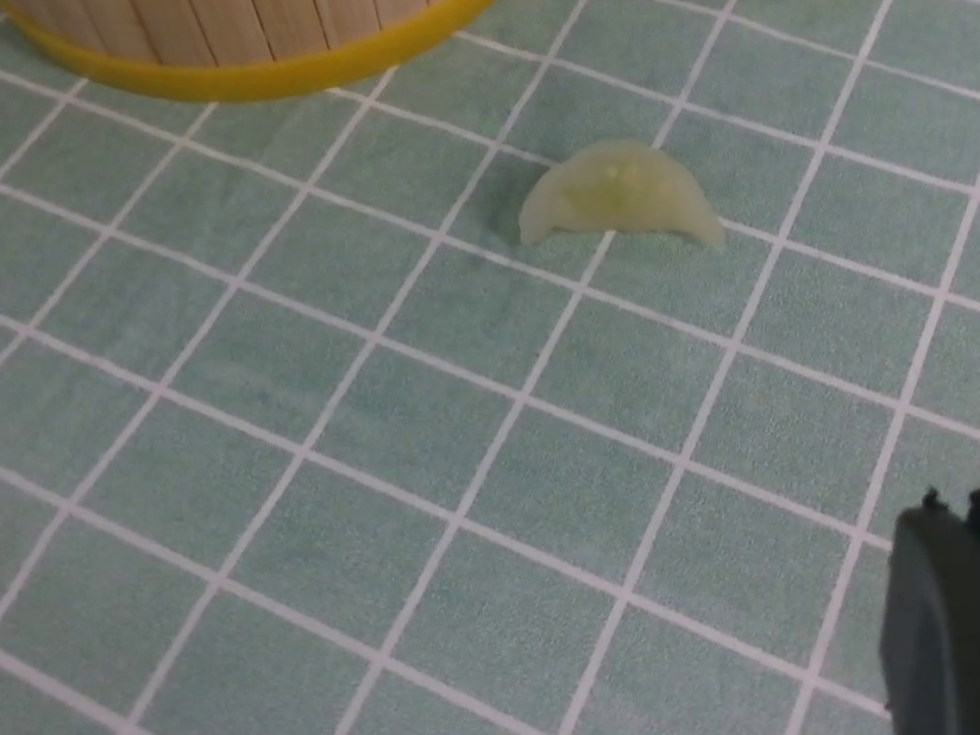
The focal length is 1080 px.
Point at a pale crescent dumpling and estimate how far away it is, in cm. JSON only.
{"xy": [621, 189], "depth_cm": 31.7}
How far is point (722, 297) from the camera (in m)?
0.320
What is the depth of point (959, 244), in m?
0.325
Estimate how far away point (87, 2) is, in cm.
34.0
